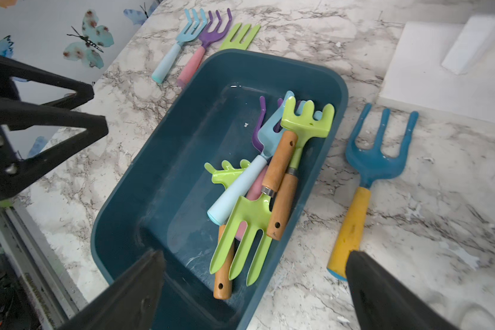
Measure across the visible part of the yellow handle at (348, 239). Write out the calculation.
True size: about 10.1 cm
Endpoints: (335, 276), (368, 189)
Size in the image = sqrt((368 - 335)^2 + (276 - 189)^2) = 93 px
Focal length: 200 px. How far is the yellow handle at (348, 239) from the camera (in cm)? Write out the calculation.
Distance from the camera = focal length * true size / size in the image = 200 * 10.1 / 93 = 21.7 cm
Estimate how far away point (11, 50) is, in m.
0.47
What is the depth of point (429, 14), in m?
0.33
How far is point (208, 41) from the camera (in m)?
0.47
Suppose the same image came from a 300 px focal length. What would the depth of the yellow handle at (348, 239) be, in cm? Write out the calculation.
Distance from the camera = focal length * true size / size in the image = 300 * 10.1 / 93 = 32.6 cm
